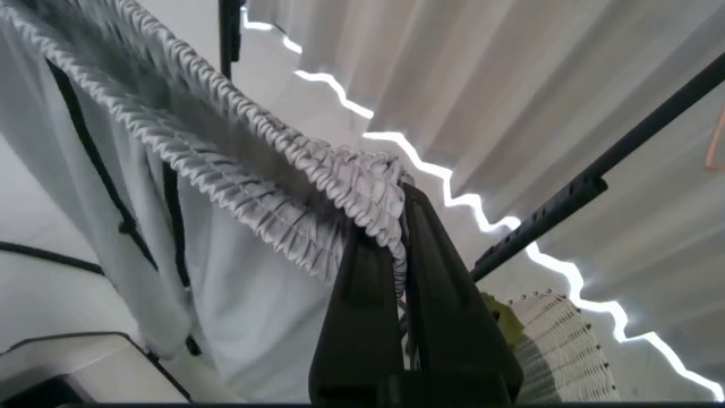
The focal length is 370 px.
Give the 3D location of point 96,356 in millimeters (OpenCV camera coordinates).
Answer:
(-446, 261, 609)

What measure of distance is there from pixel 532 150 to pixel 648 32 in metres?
0.413

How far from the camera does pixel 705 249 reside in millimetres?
1010

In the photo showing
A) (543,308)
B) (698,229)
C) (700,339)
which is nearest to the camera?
(543,308)

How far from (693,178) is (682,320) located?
506 millimetres

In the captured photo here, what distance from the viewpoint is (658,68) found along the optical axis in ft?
2.851

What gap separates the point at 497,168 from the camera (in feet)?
4.158

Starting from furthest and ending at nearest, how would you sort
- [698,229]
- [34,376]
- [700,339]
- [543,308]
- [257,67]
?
[257,67] → [700,339] → [698,229] → [543,308] → [34,376]

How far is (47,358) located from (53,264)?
1.349 feet

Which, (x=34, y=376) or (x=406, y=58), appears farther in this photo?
(x=406, y=58)

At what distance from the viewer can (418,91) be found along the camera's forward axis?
1320 mm

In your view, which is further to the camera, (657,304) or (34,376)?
(657,304)

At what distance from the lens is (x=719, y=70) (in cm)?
37.1

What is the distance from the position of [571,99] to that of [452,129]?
1.294 feet

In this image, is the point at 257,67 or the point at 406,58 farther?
the point at 257,67

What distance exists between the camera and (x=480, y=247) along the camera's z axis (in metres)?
1.309

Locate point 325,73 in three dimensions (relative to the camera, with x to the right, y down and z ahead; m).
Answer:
(-0.143, -0.546, 1.536)

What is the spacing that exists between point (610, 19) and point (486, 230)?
75.0cm

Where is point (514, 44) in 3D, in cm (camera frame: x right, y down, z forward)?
(44.5, -45.2, 103.7)

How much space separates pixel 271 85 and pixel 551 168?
3.580ft

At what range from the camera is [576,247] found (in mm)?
1266

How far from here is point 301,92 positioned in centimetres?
151.9

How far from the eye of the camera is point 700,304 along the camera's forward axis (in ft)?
3.563
